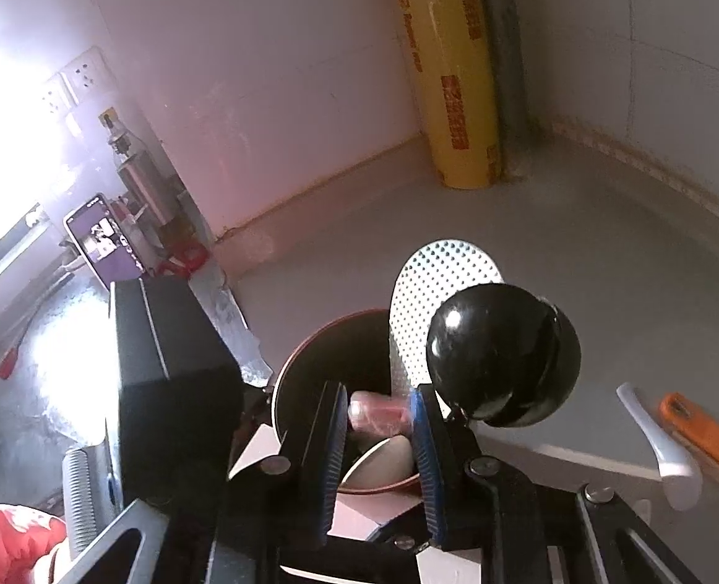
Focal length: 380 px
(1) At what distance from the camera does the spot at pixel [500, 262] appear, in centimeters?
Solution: 36.9
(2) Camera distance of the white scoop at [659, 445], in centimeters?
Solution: 19.6
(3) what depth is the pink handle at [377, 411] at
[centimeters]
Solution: 13.4
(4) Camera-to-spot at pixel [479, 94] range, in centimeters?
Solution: 37.0
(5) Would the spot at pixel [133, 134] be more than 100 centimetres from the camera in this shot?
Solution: Nope
